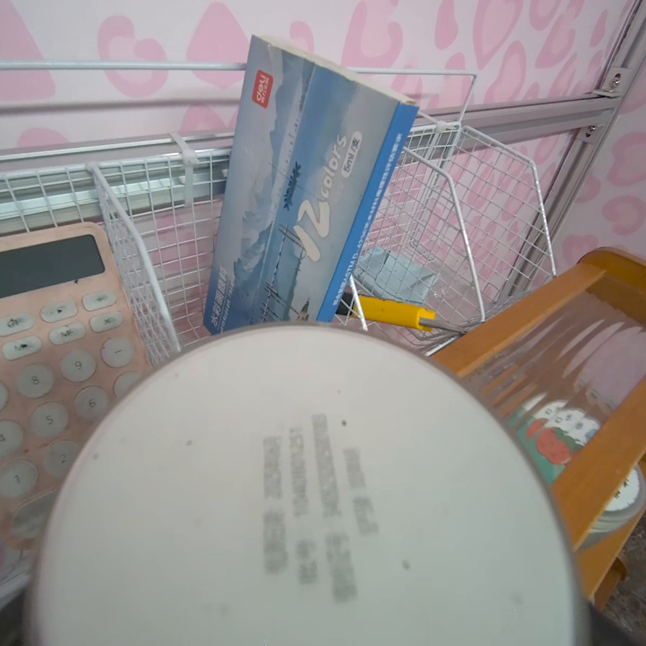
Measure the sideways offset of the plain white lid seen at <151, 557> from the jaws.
0.021 m to the left
